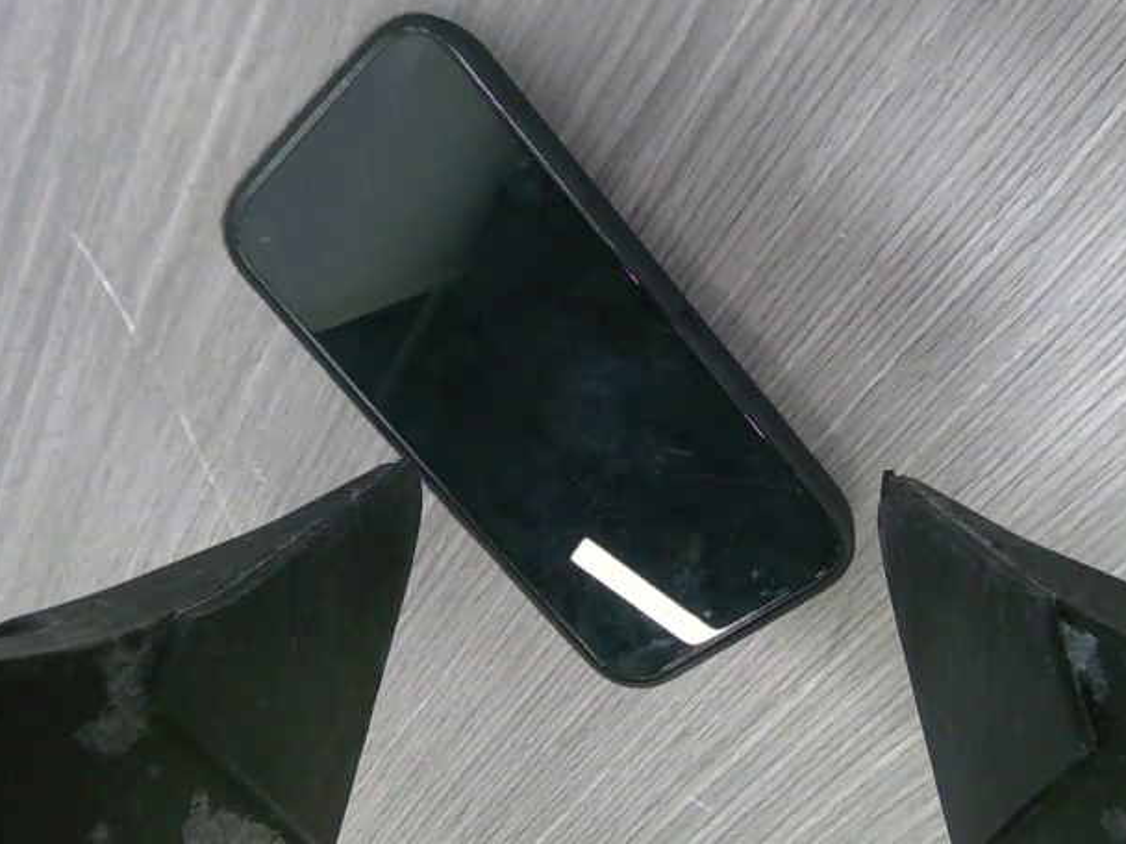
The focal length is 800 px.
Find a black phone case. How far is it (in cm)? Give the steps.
Location: (532, 132)
Edge pixels: (312, 99), (750, 630)
Size in pixels = sqrt((750 - 312)^2 + (630 - 99)^2) = 688 px
Physical size: about 15.1 cm
Distance from the camera = focal length * physical size / size in pixels = 800 * 15.1 / 688 = 17.6 cm
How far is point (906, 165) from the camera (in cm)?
15.9
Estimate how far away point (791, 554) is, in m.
0.178
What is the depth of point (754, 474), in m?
0.173
